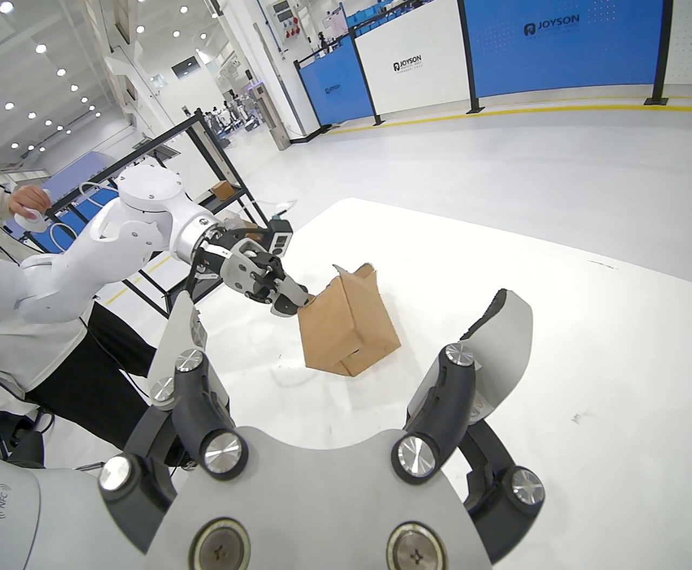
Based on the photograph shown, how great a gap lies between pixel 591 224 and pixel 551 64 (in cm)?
184.0

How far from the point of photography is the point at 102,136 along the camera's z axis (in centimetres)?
454.3

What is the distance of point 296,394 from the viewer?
394mm

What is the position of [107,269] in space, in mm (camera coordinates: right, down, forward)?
(-296, -18, 351)

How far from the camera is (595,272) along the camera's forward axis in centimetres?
32.0

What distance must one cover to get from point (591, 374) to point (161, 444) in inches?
14.75

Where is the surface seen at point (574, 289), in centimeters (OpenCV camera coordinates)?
(32.8, 0.8, 32.0)

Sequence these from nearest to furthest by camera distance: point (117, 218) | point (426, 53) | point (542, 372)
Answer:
point (542, 372) < point (117, 218) < point (426, 53)

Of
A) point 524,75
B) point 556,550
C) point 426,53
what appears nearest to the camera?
point 556,550

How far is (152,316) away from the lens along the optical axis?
2320mm

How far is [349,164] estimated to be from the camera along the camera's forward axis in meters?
2.896

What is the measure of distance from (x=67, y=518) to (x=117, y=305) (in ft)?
10.801

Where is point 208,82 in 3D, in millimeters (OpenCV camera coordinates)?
(-2228, -3790, 4760)

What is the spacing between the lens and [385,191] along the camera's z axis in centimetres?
213.5

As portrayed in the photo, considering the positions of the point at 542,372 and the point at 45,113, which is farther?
the point at 45,113

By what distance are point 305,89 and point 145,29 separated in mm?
3077

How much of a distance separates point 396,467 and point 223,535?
35 mm

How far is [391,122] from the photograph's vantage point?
341.4cm

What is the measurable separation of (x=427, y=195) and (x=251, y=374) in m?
1.797

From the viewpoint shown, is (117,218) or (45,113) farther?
(45,113)

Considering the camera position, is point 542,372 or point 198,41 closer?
point 542,372

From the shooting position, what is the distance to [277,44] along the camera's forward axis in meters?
3.522

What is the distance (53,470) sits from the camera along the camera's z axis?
1.002 feet
